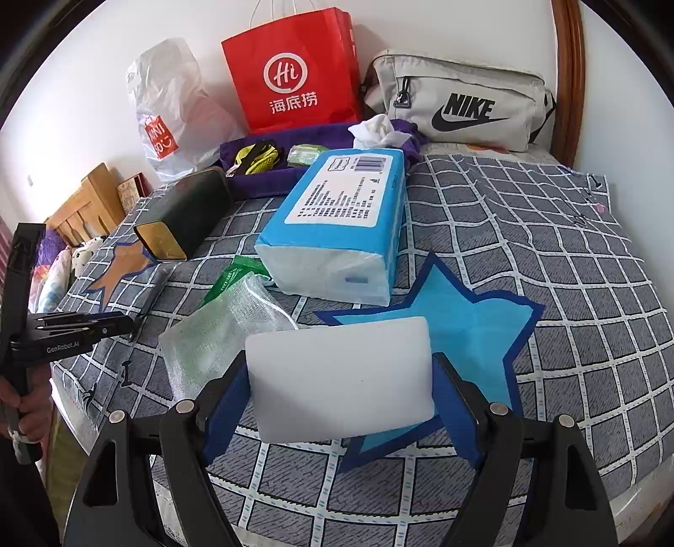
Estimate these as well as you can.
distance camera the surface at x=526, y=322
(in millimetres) ~148 millimetres.
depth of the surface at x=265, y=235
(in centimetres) ~17.1 centimetres.
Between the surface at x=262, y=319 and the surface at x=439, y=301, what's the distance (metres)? ~0.130 metres.
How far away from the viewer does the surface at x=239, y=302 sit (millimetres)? ~191 millimetres.
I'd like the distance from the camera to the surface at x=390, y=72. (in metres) ~0.336 metres.
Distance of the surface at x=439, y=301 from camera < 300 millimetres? Yes.
